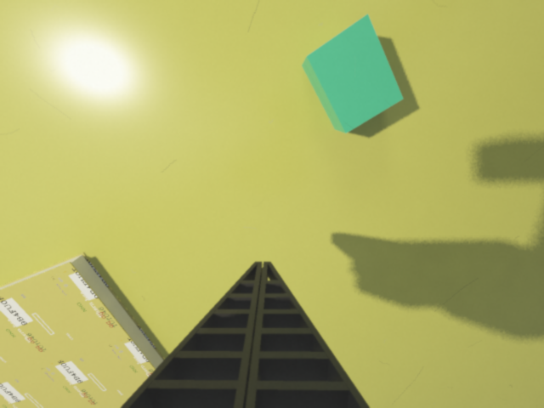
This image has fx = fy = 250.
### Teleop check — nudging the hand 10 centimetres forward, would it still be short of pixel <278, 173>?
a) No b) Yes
a) No

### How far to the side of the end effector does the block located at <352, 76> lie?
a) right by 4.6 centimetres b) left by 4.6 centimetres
a) right by 4.6 centimetres

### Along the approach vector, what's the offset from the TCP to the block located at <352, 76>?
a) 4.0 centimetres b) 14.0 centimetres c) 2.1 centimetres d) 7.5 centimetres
a) 4.0 centimetres

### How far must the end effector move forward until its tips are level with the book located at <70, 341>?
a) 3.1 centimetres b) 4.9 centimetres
b) 4.9 centimetres

